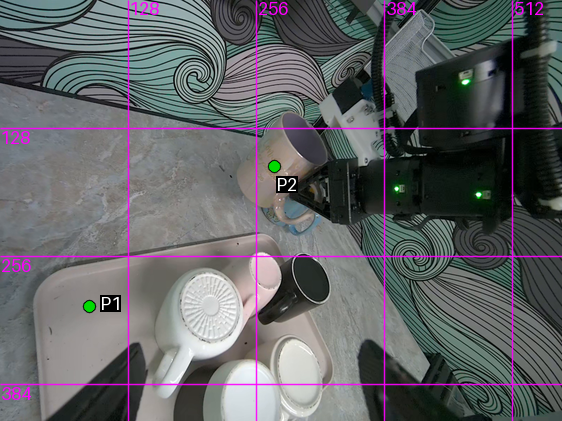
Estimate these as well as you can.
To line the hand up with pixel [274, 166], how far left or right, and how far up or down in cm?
To point right at pixel [274, 166], I need to shift 3.6 cm right and 0.1 cm up.
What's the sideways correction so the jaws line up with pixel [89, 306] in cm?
The lateral shift required before the jaws line up with pixel [89, 306] is 18.8 cm left.
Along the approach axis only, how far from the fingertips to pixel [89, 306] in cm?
Projected onto the approach axis, the distance from the fingertips to pixel [89, 306] comes to 14.7 cm.
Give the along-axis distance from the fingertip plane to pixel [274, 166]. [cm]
Along the tool axis, pixel [274, 166] sits beyond the tool tip by 25.5 cm.
